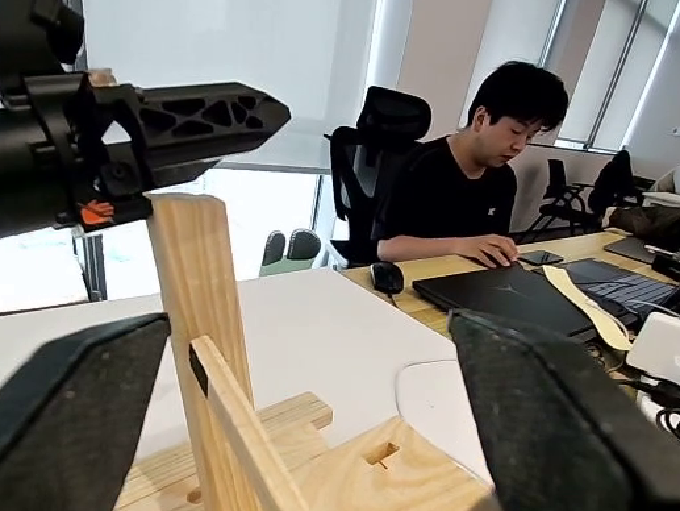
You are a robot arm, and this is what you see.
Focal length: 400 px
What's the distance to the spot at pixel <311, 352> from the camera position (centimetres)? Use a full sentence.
Looking through the camera, the spot at pixel <311, 352> is about 46.8cm away.
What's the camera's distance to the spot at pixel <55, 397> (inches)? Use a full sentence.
The z-distance from the camera to the spot at pixel <55, 397> is 2.2in.
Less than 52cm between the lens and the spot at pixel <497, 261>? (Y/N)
N.
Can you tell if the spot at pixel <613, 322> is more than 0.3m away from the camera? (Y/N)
Y.
